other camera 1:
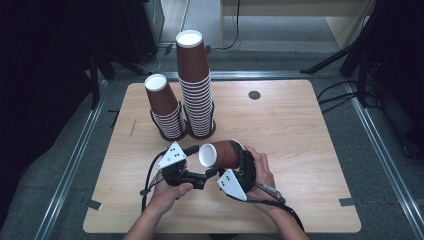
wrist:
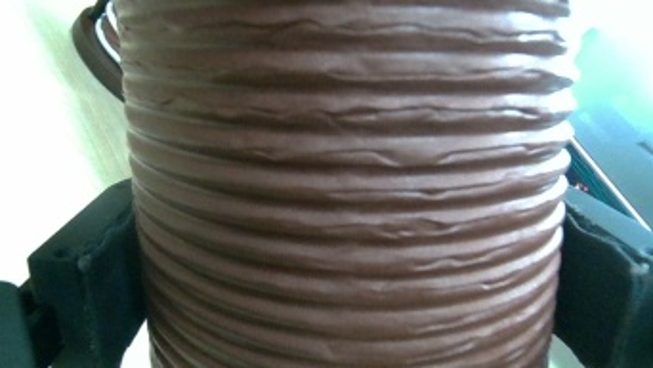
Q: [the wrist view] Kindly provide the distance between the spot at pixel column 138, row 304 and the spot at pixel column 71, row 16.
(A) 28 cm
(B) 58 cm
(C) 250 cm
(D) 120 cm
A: A
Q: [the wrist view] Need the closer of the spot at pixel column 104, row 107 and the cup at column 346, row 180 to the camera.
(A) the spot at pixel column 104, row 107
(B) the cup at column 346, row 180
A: B
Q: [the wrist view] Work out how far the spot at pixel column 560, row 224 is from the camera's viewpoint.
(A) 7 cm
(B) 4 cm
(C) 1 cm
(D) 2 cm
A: A
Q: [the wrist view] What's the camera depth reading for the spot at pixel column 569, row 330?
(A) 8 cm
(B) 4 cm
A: A
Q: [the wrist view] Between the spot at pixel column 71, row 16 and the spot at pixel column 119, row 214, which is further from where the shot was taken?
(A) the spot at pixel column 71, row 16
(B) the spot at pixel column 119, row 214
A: A
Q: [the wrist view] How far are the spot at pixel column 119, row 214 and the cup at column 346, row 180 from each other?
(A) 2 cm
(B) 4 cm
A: B
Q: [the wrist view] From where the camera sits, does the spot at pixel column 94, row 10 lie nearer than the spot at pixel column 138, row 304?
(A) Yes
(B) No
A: B
